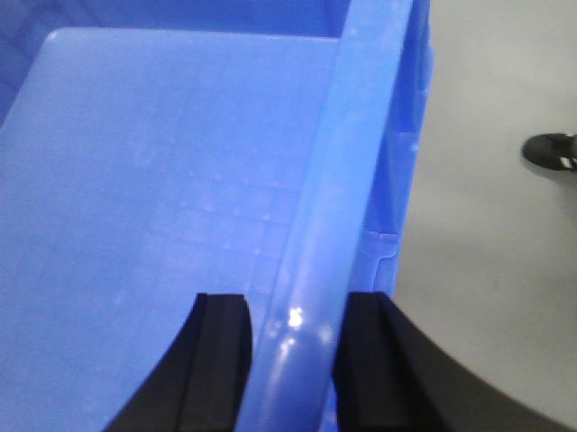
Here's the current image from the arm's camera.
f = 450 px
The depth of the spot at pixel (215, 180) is 28.8 centimetres.
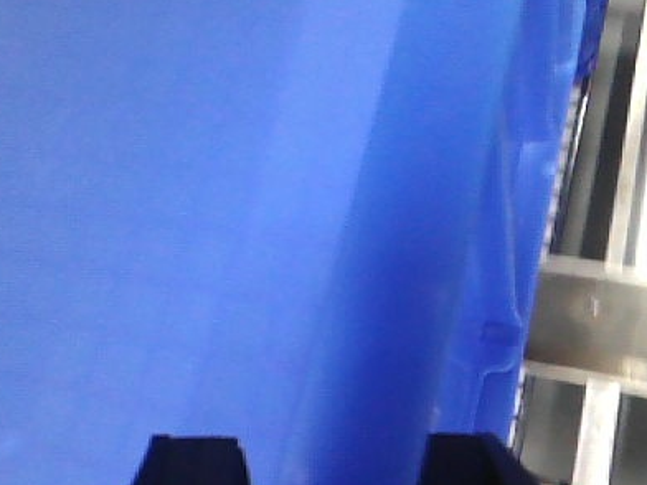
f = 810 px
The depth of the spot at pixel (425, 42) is 12.8 centimetres.
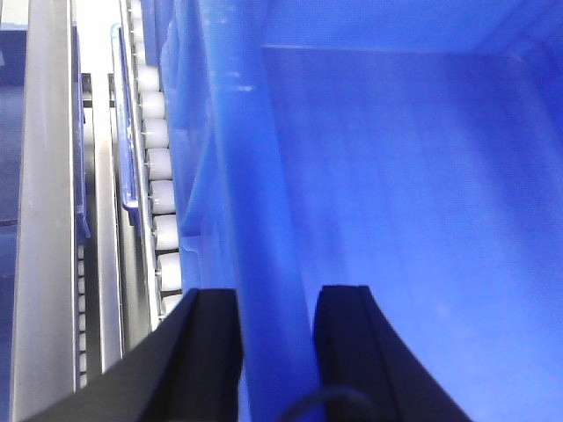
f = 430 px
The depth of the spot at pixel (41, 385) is 26.6 centimetres.
